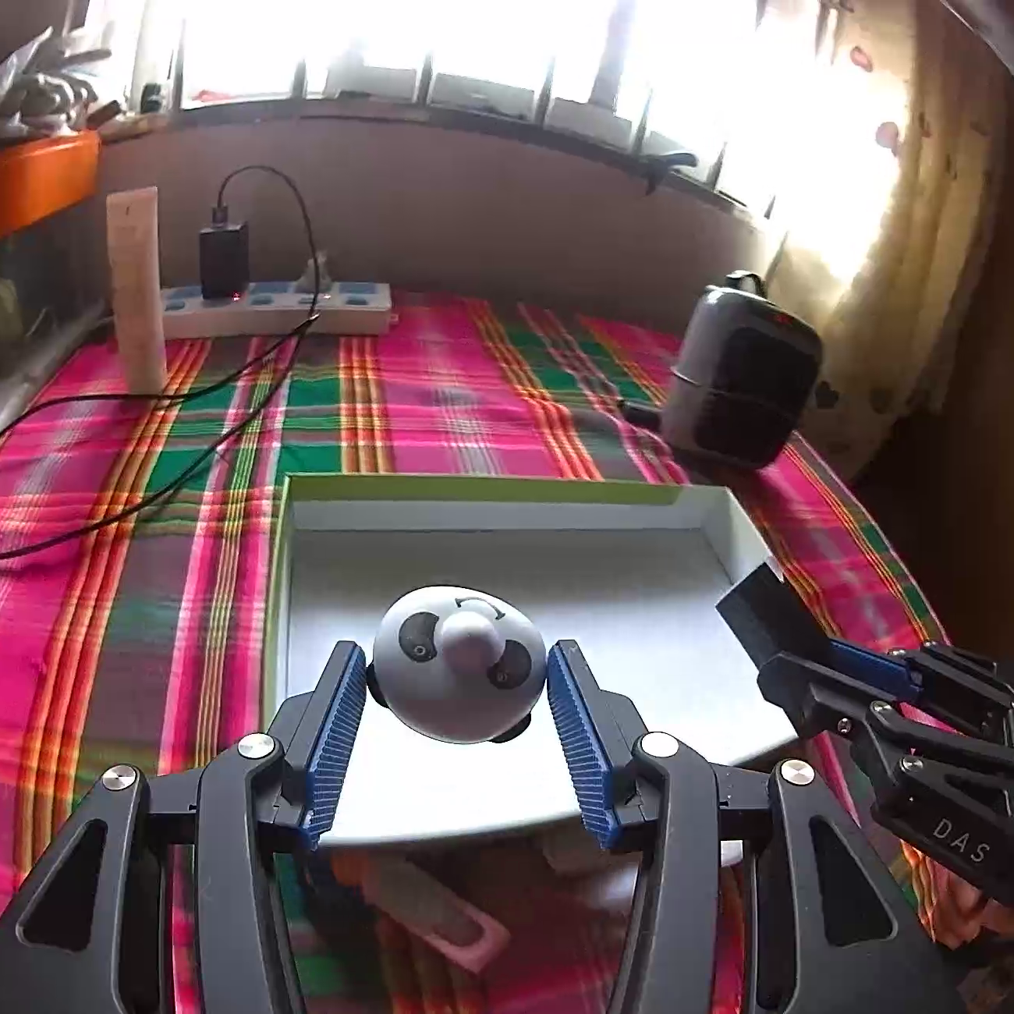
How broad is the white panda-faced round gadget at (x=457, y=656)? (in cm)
4.4
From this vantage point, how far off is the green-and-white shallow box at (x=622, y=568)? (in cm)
23.8
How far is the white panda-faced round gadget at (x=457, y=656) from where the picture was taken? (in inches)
4.4
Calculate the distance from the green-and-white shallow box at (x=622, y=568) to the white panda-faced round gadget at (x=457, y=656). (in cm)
15.4
